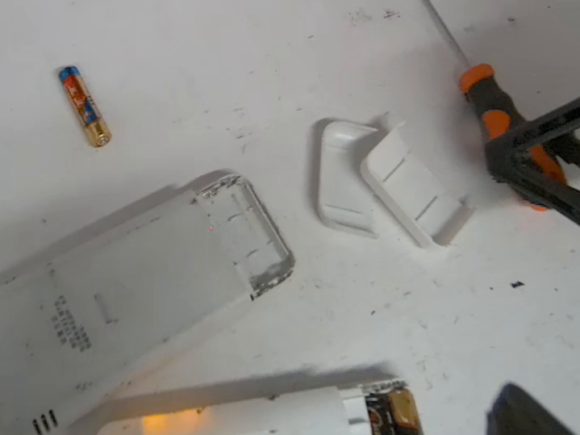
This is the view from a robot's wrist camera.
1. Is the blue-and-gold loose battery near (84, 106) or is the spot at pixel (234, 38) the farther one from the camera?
spot at pixel (234, 38)
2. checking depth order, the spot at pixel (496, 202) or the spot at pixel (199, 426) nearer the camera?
spot at pixel (199, 426)
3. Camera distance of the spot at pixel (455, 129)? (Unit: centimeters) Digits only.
31.4
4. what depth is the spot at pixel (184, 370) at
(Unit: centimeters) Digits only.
23.3
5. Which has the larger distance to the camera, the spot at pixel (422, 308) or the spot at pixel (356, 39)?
spot at pixel (356, 39)
